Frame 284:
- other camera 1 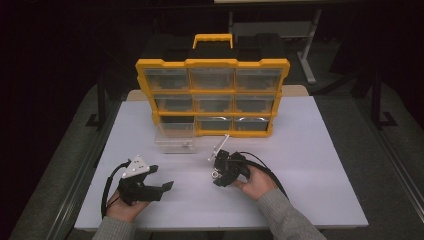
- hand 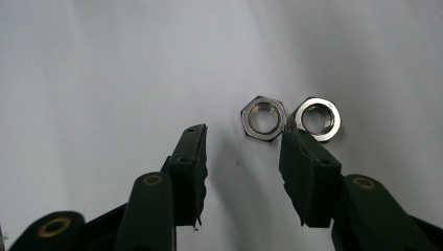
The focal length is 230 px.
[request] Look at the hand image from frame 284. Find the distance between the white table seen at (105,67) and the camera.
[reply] 0.135 metres.
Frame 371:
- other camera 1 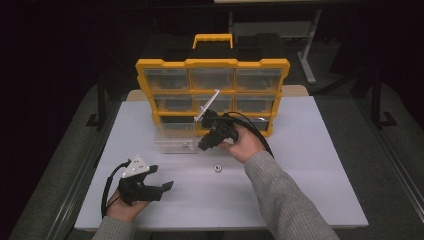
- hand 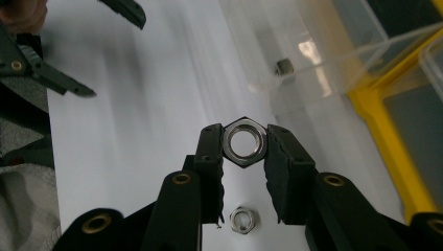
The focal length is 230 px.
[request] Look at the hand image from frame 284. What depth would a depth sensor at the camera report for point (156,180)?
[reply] 0.066 metres.
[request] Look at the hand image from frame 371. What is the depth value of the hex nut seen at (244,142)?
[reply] 0.225 metres.
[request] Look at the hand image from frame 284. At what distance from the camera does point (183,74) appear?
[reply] 0.130 metres.
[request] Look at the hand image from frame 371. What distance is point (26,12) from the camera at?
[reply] 0.199 metres.
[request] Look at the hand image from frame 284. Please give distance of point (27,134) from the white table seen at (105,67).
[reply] 0.060 metres.
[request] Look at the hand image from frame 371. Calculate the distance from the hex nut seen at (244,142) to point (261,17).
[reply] 0.148 metres.
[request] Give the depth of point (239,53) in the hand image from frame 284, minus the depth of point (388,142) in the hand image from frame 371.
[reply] -0.059 metres.
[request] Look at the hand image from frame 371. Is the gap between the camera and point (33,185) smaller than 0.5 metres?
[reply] Yes.
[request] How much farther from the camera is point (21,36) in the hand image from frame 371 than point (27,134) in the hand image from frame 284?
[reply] 0.089 metres.
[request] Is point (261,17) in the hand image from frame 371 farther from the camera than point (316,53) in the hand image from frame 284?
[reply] Yes.
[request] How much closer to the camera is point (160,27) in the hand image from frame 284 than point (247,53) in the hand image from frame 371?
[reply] 0.115 metres.
